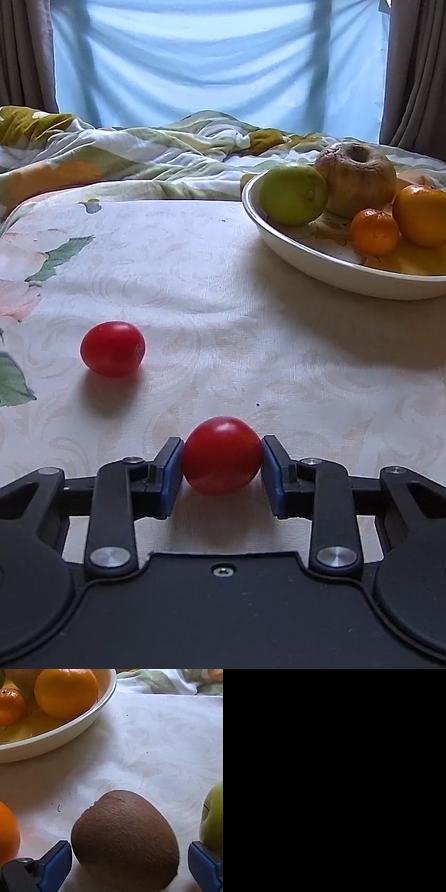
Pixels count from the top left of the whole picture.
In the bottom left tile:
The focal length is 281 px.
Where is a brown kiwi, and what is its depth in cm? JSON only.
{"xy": [126, 840], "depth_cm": 11.4}
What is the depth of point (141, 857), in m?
0.112
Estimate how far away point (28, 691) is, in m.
0.265
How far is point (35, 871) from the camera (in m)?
0.094
